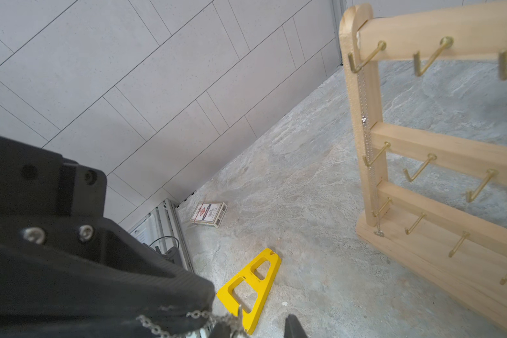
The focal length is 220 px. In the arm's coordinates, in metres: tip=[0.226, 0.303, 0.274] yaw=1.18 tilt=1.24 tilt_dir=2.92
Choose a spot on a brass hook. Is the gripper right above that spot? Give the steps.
Brass hook: pixel (505, 73)
Spot straight below the gripper: below the image
Gap right in the image ≈ 0.144 m
Gap up in the image ≈ 0.098 m
Image right, in the arm's axes = (cos(yaw), sin(yaw)) = (cos(1.18), sin(1.18)) = (0.381, 0.925)
Image up, in the arm's axes = (-sin(yaw), cos(yaw)) = (-0.925, 0.381)
Move = gap right × image right + gap up × image up = 0.144 × (0.381, 0.925) + 0.098 × (-0.925, 0.381) = (-0.036, 0.171) m
Target = tip + move = (0.226, 0.303) + (-0.036, 0.171) = (0.190, 0.474) m
Length of the move = √((-0.036)² + 0.171²) = 0.175 m
Lined up (within 0.02 m)? 0.175 ≥ 0.02, so no
